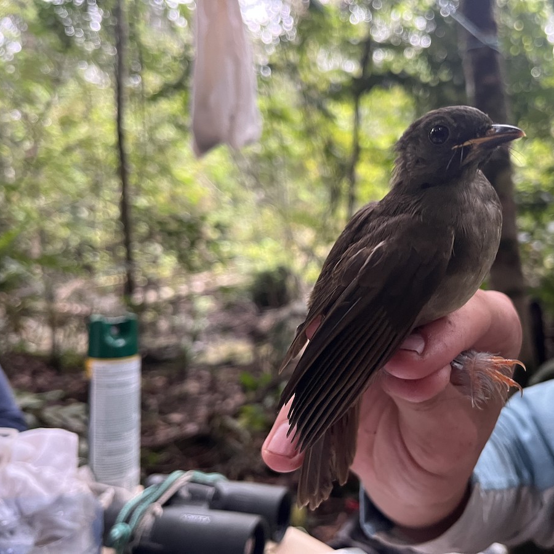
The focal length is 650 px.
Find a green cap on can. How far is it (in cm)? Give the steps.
Position in the image: (113, 336)
Edge pixels: (89, 341), (137, 331)
Apparent size = √((137 - 89)² + (341 - 331)²) = 49 px
Physical size ≈ 5.3 cm
Depth = focal length × physical size / apparent size = 650 × 5.3 / 49 = 70.3 cm
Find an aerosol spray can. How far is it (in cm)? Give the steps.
Position in the image: (114, 399)
Edge pixels: (111, 318), (116, 485)
Apparent size = √((116 - 111)² + (485 - 318)²) = 167 px
Physical size ≈ 17.8 cm
Depth = focal length × physical size / apparent size = 650 × 17.8 / 167 = 69.3 cm
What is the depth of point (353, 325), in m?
0.384
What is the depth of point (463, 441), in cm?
46.7
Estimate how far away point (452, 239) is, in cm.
39.3
